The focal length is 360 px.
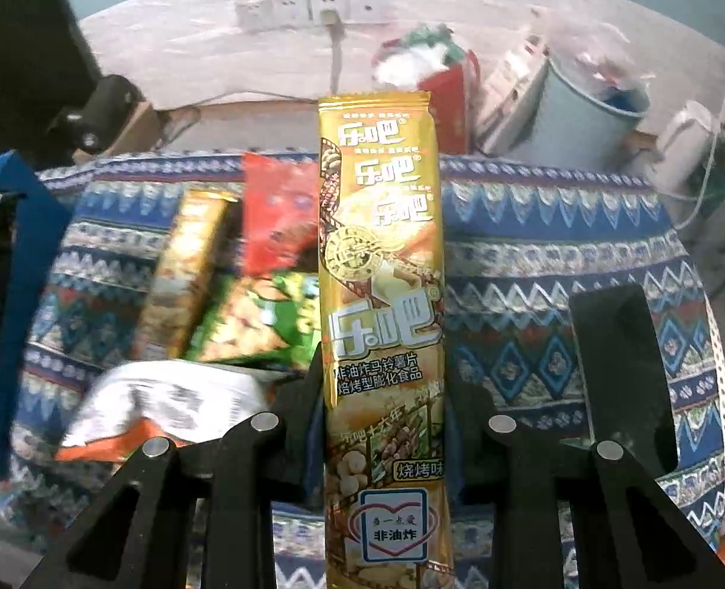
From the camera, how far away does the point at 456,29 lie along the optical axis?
61.3cm

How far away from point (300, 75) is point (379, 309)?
0.883m

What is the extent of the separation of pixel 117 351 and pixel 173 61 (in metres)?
0.858

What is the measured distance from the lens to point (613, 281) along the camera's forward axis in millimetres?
248

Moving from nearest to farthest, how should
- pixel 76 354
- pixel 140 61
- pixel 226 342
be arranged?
1. pixel 226 342
2. pixel 76 354
3. pixel 140 61

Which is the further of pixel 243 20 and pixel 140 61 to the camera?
pixel 140 61

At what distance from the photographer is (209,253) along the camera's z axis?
10.02 inches

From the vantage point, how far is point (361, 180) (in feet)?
0.350

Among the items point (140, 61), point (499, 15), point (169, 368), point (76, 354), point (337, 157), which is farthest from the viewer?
point (140, 61)

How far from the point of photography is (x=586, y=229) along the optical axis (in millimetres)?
268

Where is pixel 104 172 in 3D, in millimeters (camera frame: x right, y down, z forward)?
(-278, -122, 302)

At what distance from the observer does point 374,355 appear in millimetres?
98

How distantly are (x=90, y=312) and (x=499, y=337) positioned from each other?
0.337m

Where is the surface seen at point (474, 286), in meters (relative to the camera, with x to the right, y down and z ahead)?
(0.084, -0.005, 0.266)

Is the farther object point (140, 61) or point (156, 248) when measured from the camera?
point (140, 61)

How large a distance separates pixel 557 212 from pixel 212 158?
0.311m

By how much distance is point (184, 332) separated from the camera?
23.0 cm

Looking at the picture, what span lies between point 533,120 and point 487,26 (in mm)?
239

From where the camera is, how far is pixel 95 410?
153 millimetres

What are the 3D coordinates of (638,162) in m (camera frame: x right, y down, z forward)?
(0.768, -0.352, 0.753)

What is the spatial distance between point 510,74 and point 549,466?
782 millimetres

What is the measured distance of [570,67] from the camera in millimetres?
487

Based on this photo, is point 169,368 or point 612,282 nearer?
point 169,368
